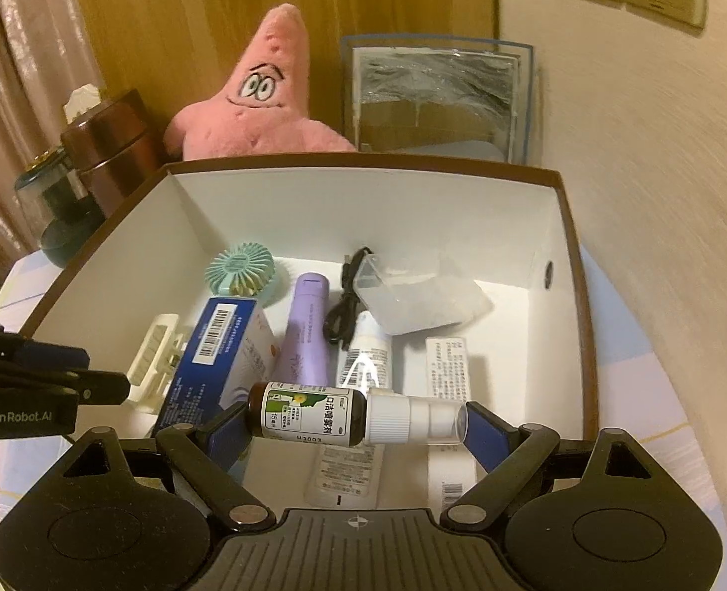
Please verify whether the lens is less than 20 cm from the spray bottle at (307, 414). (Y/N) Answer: Y.
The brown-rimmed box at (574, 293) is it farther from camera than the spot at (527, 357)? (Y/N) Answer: N.
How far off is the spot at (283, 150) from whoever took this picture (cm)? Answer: Around 33.7 cm.
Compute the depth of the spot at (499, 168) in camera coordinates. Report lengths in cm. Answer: Somewhere near 23.2 cm.
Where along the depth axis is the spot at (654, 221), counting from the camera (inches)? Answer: Around 9.1 in.
